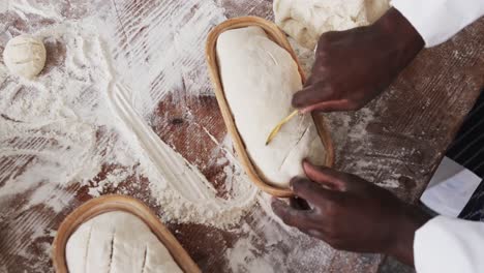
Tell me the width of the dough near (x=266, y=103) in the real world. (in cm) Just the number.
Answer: 10.6
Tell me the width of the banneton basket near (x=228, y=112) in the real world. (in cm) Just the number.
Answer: 13.0
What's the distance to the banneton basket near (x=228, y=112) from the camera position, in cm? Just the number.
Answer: 113.7
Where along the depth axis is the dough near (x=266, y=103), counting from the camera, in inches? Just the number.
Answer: 43.7
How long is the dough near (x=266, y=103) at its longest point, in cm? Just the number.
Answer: 22.6
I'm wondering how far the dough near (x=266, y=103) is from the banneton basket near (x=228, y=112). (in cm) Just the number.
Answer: 6.3
